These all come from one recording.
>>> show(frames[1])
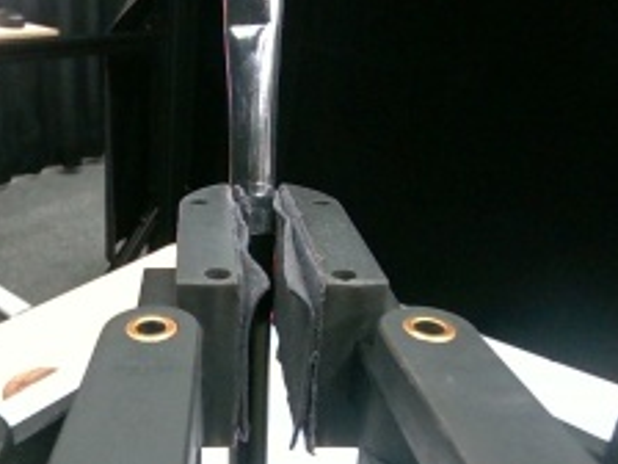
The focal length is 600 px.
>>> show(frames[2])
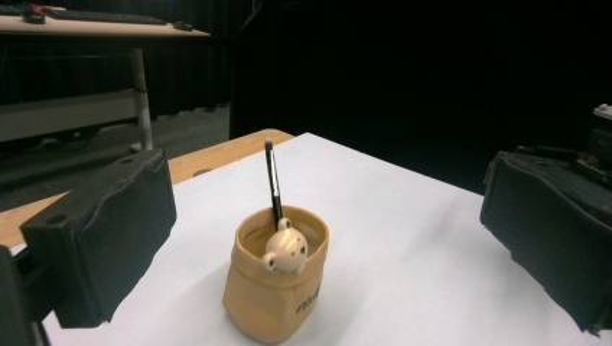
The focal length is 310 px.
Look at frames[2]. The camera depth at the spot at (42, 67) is 61.3 in.
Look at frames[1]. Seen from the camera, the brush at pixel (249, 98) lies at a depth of 3.9 in.
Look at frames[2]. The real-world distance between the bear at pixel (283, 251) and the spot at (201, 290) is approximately 5.1 in.
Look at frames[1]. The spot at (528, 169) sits 26.7 in from the camera.
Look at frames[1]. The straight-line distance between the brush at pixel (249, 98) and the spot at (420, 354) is 2.0 in.
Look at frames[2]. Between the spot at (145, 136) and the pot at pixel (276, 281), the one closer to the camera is the pot at pixel (276, 281).
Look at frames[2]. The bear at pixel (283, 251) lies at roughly 7.8 in from the camera.
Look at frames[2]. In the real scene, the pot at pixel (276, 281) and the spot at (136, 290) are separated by 5.6 in, point to point.
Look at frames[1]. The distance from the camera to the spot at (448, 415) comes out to 2.5 in.
